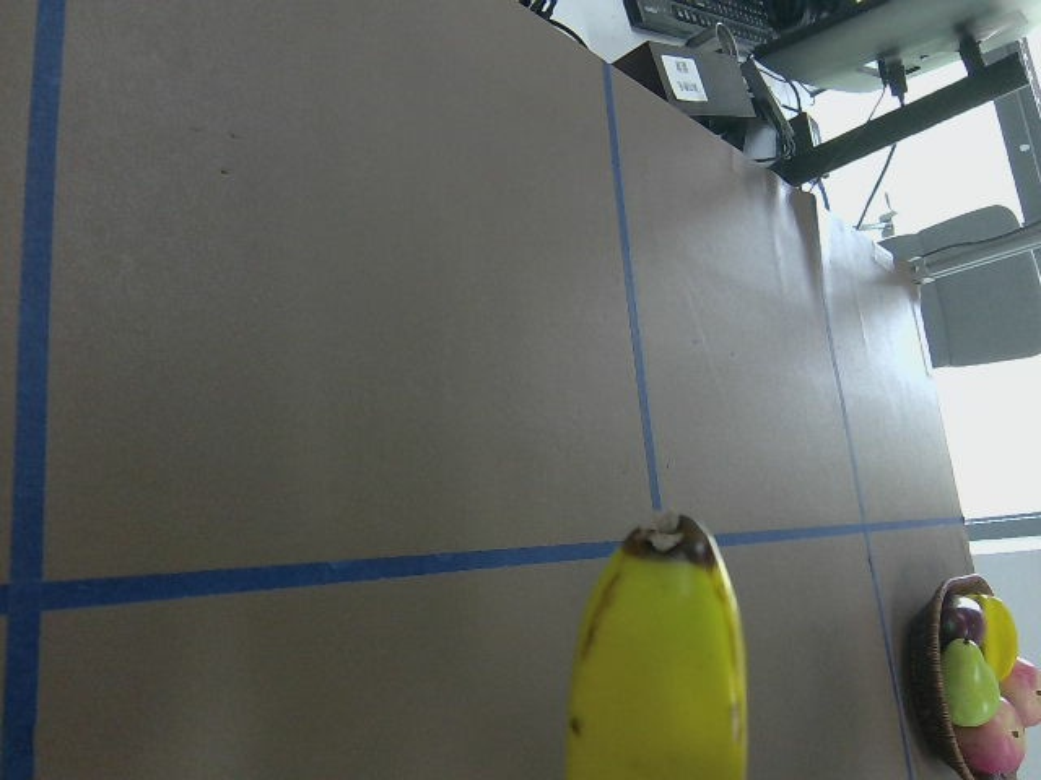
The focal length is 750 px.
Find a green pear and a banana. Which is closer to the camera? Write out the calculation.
Green pear: pixel (970, 683), depth: about 79.7 cm
Banana: pixel (659, 710), depth: about 13.1 cm
Depths: 13.1 < 79.7
Closer: banana
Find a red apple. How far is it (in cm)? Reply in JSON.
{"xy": [1020, 686], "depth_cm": 89.0}
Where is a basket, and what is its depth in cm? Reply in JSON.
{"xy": [923, 649], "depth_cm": 83.6}
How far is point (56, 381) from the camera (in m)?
0.281
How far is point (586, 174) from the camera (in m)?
0.571
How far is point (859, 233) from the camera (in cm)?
103.4
